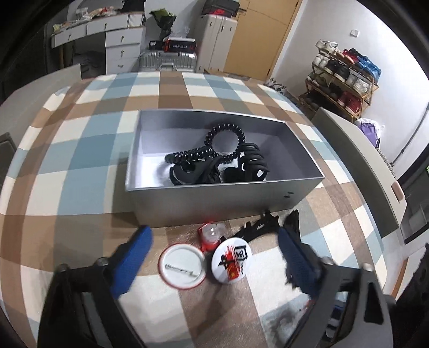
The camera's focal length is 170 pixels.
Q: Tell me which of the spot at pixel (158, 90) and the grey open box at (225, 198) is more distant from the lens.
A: The spot at pixel (158, 90) is the more distant one.
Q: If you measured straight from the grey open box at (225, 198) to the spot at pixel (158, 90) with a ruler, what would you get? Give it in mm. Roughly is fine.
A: 307 millimetres or so.
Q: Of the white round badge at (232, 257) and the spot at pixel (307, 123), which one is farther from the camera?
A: the spot at pixel (307, 123)
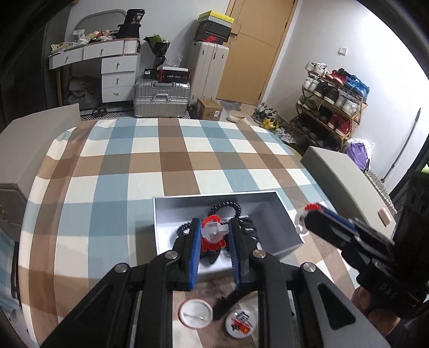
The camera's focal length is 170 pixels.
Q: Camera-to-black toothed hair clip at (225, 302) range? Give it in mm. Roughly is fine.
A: The black toothed hair clip at (225, 302) sits about 169 millimetres away.
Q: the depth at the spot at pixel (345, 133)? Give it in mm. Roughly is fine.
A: The depth is 1038 millimetres.
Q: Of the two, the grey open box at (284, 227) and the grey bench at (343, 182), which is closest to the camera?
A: The grey open box, it seems.
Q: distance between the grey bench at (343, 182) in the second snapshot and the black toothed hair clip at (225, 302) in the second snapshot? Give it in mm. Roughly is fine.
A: Around 455 millimetres.
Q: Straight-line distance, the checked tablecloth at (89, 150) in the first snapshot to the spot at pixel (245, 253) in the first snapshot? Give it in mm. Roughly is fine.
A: That's roughly 230 millimetres.
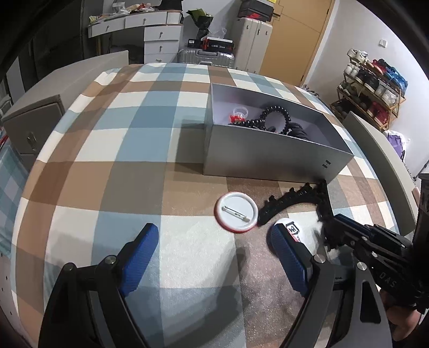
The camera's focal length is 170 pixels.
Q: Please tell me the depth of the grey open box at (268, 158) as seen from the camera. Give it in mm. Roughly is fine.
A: Maybe 156 millimetres.
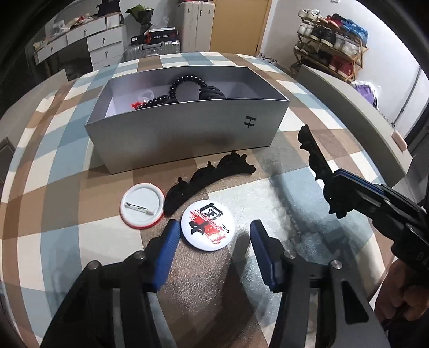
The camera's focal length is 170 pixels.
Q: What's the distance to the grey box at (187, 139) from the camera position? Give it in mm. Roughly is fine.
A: Its depth is about 142 millimetres.
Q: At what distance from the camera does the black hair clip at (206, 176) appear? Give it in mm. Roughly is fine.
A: About 146 millimetres.
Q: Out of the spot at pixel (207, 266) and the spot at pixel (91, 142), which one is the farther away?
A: Farther: the spot at pixel (91, 142)
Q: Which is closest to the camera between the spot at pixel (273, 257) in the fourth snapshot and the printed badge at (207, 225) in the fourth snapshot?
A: Should be the spot at pixel (273, 257) in the fourth snapshot.
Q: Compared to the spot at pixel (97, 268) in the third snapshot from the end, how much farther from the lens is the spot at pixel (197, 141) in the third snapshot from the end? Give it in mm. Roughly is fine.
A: 255 millimetres behind.
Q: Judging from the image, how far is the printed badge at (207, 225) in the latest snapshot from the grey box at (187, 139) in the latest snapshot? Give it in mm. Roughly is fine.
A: About 75 millimetres, straight-line.
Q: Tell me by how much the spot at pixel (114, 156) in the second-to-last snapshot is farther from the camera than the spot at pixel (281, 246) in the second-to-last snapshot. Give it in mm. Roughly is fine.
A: It's 73 millimetres farther away.
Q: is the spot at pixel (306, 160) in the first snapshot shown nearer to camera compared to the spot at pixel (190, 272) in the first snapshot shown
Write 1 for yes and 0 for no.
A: 0
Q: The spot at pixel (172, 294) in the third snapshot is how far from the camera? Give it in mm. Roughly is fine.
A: I'd estimate 104 millimetres.
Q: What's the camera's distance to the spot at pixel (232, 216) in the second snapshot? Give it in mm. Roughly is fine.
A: The spot at pixel (232, 216) in the second snapshot sits about 254 millimetres away.
